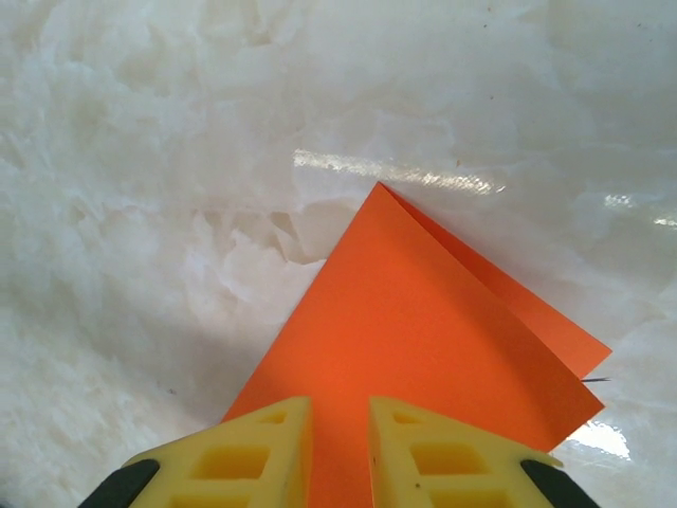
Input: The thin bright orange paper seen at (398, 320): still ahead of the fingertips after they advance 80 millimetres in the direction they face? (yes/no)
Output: No.
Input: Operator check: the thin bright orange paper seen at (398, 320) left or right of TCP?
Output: right
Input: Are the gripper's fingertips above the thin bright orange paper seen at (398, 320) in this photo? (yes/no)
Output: No.
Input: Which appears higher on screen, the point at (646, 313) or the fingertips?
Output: The point at (646, 313).
